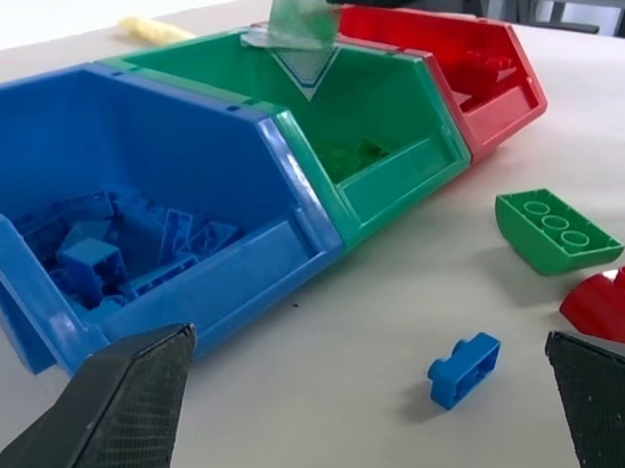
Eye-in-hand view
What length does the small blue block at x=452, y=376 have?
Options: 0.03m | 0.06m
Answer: 0.03m
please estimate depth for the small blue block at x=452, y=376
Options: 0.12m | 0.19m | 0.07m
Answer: 0.19m
